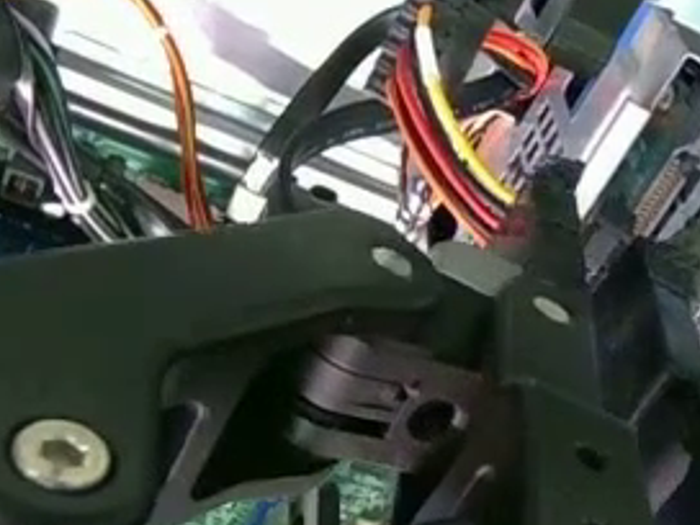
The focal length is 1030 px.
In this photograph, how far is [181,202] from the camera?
30.2cm

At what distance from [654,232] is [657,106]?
23mm

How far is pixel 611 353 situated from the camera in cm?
14.4

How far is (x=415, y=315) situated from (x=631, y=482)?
0.030m

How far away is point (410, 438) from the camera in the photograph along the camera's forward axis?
0.371ft

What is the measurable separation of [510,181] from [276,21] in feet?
0.406

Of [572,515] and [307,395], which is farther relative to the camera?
[307,395]

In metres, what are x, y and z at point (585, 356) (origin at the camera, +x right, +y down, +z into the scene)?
(0.026, 0.010, 0.111)

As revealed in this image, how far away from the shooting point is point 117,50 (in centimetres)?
32.6

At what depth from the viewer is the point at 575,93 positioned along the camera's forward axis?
0.212 m

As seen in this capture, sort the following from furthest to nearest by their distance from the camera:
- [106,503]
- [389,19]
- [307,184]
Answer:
[307,184], [389,19], [106,503]

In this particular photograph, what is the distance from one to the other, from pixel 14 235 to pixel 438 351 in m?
0.243

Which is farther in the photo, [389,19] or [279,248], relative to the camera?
[389,19]

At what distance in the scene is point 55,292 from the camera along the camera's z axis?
8.6 cm

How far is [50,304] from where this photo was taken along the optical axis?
85 mm

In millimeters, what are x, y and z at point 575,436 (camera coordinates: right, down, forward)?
(21, 16, 91)

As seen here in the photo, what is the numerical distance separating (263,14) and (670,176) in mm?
175

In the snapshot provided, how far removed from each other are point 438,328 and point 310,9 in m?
0.223

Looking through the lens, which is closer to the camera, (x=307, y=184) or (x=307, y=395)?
(x=307, y=395)

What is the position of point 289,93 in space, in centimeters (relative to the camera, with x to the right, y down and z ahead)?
(-1.8, -5.3, 33.3)

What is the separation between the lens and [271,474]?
0.111m

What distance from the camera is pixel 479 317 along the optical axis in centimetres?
11.5

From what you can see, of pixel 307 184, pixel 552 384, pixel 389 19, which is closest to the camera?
pixel 552 384
